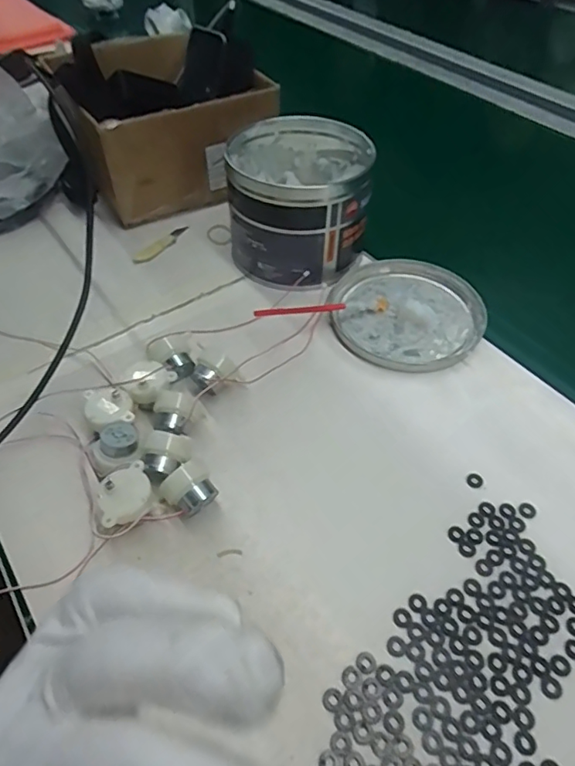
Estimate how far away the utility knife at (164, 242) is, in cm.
52.4
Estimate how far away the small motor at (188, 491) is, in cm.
32.8
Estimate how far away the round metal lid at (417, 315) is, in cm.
45.8
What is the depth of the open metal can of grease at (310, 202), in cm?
48.2
